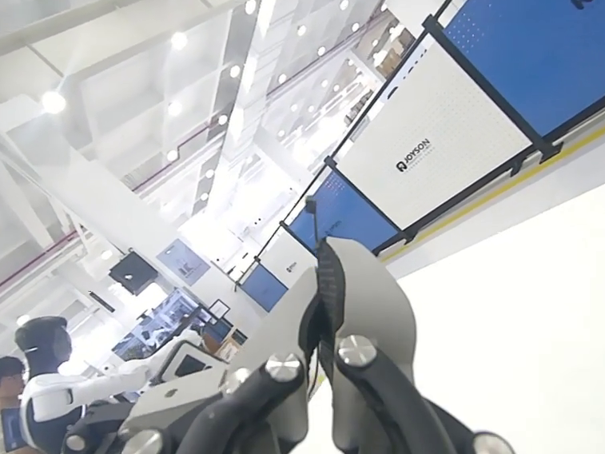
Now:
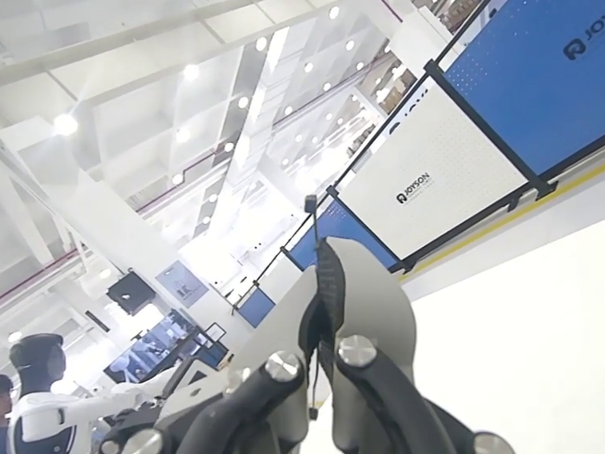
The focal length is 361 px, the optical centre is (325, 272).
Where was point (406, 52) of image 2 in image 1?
[403, 9]
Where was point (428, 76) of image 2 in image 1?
[427, 33]
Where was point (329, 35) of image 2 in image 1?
out of view
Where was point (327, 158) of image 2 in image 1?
[324, 128]
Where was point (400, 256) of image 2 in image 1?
[400, 227]
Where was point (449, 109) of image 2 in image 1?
[450, 69]
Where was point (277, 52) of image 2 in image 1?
[268, 15]
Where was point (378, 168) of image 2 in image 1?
[377, 135]
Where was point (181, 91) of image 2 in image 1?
[169, 61]
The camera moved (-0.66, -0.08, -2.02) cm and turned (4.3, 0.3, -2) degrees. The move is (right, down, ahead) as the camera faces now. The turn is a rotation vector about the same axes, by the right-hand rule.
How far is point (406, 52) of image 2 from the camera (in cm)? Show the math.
Same point in image 1: (403, 9)
Lens distortion: small
With the camera's turn undone = (403, 9) rotated by (-4.3, -0.3, 2) degrees = (405, 51)
Parallax in x = 405 - 406 = -1 px, too small to triangulate
Estimated depth ≈ 823.0 cm
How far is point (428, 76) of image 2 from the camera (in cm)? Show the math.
Same point in image 1: (427, 33)
Lens distortion: small
With the camera's turn undone = (427, 33) rotated by (-4.3, -0.3, 2) degrees = (428, 74)
Parallax in y = 74 - 76 = -2 px, too small to triangulate
Estimated depth ≈ 230.7 cm
